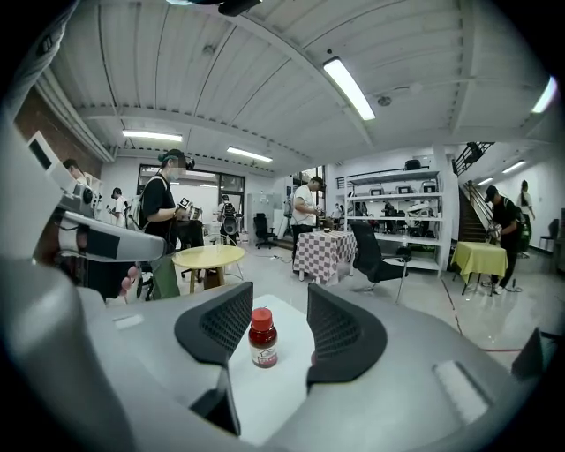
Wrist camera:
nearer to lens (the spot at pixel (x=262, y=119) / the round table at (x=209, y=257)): the round table at (x=209, y=257)
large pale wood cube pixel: not in the image
